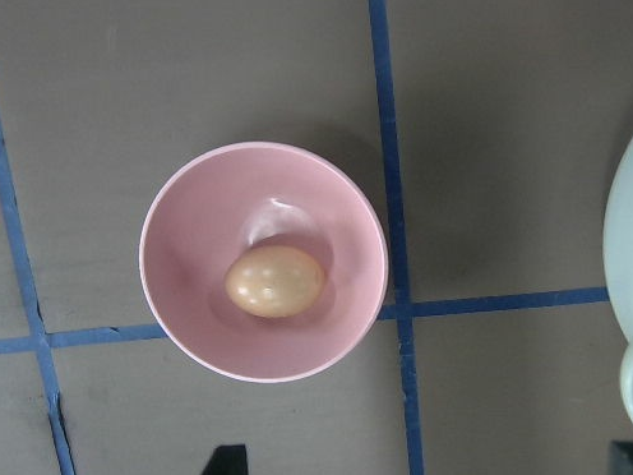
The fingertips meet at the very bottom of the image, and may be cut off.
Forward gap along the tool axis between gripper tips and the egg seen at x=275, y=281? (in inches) 7.3 inches
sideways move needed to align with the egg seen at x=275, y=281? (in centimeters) left by 7.3 centimeters
